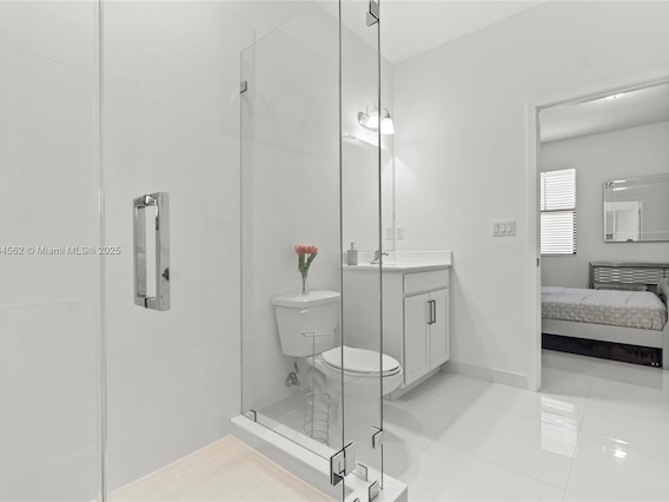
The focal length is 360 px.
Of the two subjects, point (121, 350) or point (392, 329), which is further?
point (392, 329)

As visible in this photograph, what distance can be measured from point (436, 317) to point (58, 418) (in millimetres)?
2068

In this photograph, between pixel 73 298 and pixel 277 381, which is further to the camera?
pixel 277 381

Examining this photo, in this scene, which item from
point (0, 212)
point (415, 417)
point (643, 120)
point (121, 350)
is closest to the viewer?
point (0, 212)

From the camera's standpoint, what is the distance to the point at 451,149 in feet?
9.02

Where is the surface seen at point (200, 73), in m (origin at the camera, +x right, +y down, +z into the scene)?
(-0.54, -0.72, 1.46)

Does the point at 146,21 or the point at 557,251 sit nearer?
the point at 146,21

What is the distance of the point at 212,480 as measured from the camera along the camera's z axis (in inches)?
50.9

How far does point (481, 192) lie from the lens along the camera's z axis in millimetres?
2595

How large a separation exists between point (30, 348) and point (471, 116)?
281 cm

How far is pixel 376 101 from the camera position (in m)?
1.33

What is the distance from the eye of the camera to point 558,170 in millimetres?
4857

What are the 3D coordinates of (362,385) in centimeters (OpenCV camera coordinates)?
(10, 48, 128)

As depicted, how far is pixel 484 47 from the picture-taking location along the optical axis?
2608mm

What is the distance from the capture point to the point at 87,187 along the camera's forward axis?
1216 mm

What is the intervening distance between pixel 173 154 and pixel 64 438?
1.01 metres

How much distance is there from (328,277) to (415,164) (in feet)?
6.51

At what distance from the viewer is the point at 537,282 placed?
239cm

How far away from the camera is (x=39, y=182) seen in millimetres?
1131

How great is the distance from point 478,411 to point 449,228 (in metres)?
1.32

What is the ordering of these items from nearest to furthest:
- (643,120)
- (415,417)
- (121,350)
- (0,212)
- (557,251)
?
(0,212) < (121,350) < (415,417) < (643,120) < (557,251)

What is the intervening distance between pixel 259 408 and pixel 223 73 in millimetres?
1397

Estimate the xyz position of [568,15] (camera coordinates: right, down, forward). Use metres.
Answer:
(1.51, -1.51, 2.25)
